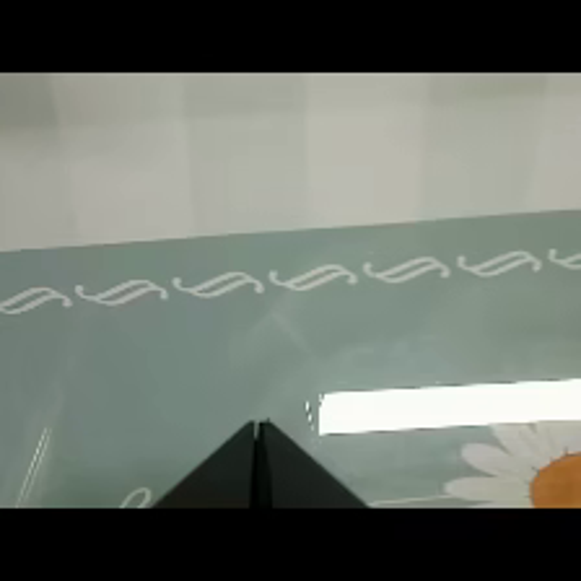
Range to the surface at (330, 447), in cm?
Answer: 28 cm
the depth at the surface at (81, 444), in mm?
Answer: 267 mm
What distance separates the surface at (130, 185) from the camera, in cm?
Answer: 22 cm
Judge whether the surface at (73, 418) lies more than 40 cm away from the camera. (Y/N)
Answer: N
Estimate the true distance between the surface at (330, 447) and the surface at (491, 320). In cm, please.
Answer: 9 cm
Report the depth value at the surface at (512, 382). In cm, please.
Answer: 28 cm
